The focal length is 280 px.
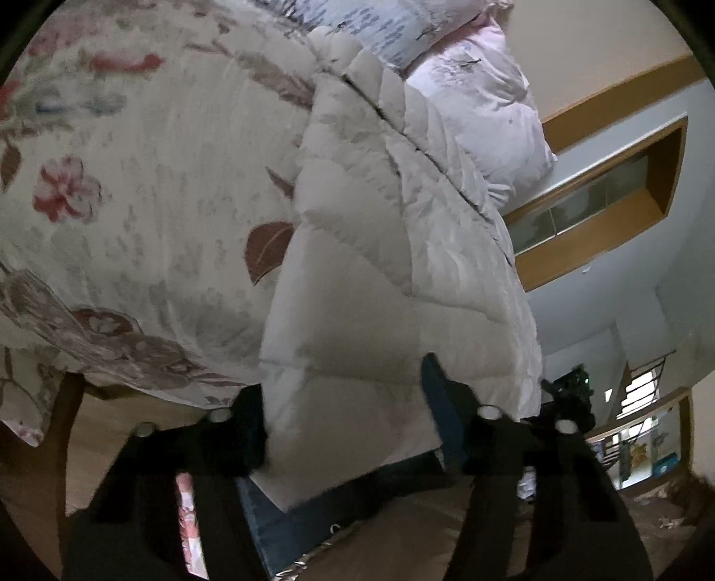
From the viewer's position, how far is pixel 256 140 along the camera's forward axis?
11.5cm

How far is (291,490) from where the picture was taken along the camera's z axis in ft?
0.234

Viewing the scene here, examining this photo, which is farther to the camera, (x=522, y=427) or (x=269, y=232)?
(x=269, y=232)

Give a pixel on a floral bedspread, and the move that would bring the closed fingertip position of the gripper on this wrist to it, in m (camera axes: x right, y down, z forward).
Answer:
(125, 215), offset (-0.069, -0.057, -0.072)

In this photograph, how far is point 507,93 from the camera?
1.501 feet

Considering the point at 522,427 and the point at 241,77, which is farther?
the point at 241,77

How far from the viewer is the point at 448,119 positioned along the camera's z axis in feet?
1.572

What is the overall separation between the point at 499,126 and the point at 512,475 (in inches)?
27.45

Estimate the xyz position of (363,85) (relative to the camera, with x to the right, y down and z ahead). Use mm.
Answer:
(6, -194, 208)

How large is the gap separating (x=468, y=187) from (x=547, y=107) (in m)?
0.624

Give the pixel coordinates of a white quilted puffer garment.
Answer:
(358,286)

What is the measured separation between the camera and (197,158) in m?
0.085

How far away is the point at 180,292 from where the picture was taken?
2.80 inches

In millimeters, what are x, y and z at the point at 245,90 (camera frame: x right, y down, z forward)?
(-67, -121, 124)

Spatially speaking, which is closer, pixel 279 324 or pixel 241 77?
pixel 279 324

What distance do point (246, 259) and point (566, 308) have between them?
9.646 feet

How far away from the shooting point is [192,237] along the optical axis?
7.7cm

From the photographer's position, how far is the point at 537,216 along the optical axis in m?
1.488
